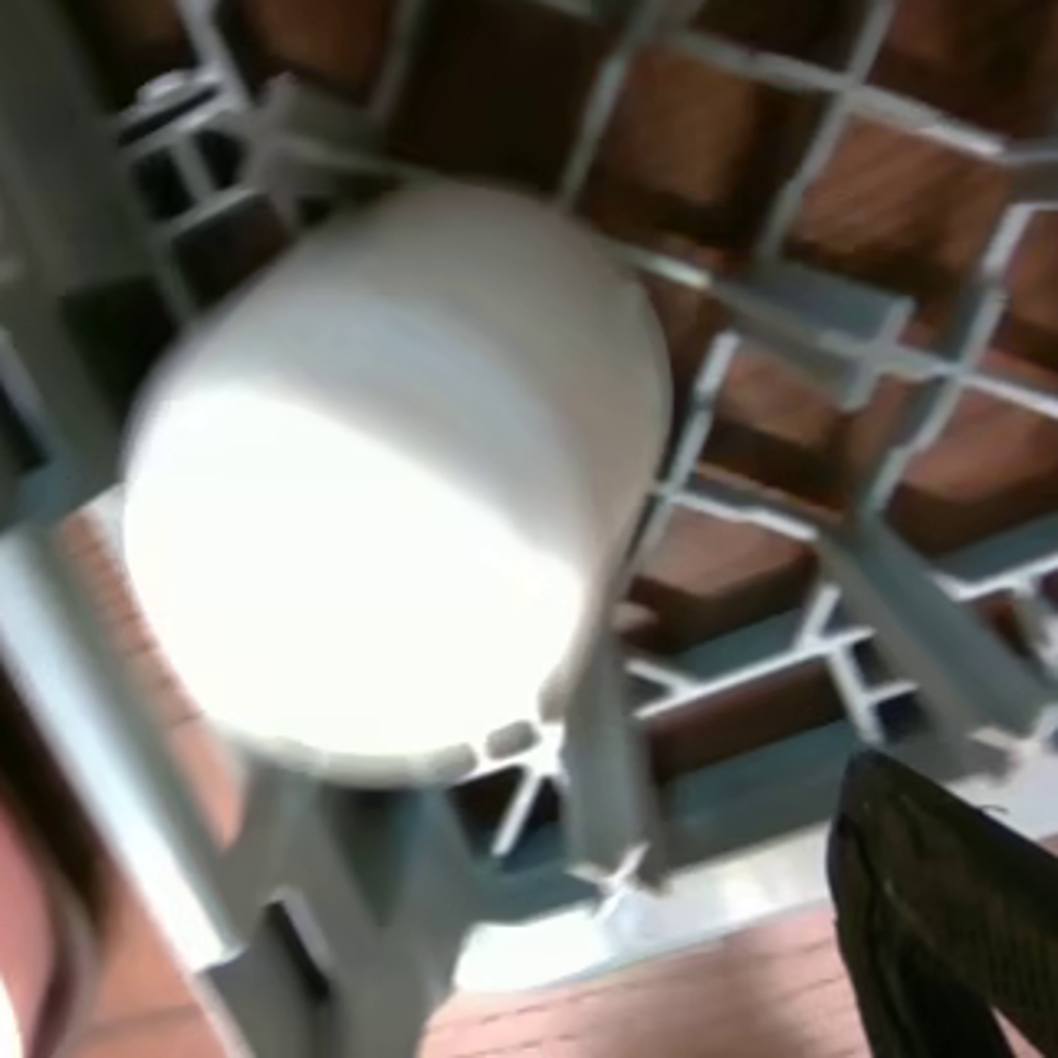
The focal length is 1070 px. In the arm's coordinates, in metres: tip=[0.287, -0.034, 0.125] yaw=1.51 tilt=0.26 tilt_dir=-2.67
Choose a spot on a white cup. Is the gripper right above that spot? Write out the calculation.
White cup: pixel (392, 455)
Going straight down, the gripper lands at: (414, 678)
Gap right in the picture ~ -0.004 m
Gap up in the picture ~ 0.028 m
Picture right, in the arm's axes = (cos(yaw), sin(yaw)) = (cos(1.51), sin(1.51)) = (0.061, 0.998)
Picture up, in the arm's axes = (-sin(yaw), cos(yaw)) = (-0.998, 0.061)
Move = gap right * picture right + gap up * picture up = -0.004 * (0.061, 0.998) + 0.028 * (-0.998, 0.061) = (-0.028, -0.002) m
New position = tip + move = (0.287, -0.034) + (-0.028, -0.002) = (0.259, -0.036) m
Length of the move = sqrt((-0.028)**2 + (-0.002)**2) = 0.028 m
Lined up (within 0.02 m)? 0.028 >= 0.02, so no
